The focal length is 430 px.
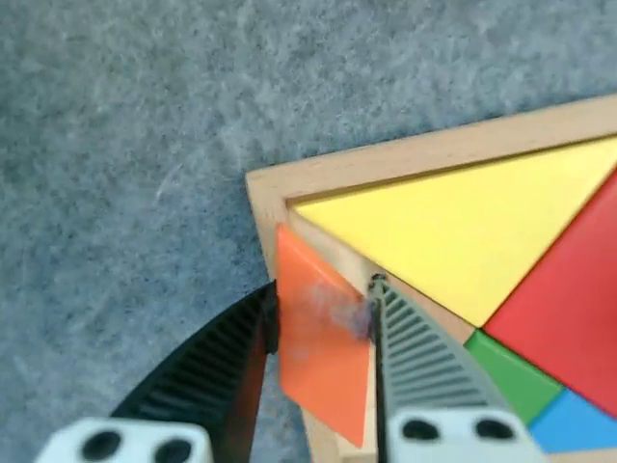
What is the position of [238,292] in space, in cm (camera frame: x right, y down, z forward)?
(-2.4, 2.1, 14.9)

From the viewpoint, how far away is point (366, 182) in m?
0.127

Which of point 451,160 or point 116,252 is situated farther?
point 116,252

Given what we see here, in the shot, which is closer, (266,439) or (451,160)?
(451,160)

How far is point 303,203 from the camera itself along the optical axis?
13.0 centimetres

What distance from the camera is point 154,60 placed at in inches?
5.12

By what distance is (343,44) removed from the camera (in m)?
0.125

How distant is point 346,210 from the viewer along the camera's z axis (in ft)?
0.420

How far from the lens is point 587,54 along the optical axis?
0.121m

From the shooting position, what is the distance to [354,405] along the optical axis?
0.131 meters

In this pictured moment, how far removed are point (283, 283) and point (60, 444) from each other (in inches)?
2.49

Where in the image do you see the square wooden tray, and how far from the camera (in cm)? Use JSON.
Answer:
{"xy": [386, 159], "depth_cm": 12.5}

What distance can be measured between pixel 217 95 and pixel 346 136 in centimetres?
4.1

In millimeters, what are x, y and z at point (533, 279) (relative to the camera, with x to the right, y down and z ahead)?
(66, 14, 129)

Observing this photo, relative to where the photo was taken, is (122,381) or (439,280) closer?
(439,280)

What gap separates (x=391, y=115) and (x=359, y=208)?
30 millimetres

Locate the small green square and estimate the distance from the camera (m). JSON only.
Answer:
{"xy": [516, 379], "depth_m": 0.140}

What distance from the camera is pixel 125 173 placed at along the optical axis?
0.140 m

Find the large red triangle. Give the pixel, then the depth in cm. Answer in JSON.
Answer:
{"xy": [578, 300], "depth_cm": 13.0}

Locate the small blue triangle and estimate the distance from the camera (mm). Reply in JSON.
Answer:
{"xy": [578, 426], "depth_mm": 143}

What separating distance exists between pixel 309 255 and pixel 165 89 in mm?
67

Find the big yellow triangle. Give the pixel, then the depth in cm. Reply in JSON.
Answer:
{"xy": [453, 227], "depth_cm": 12.7}
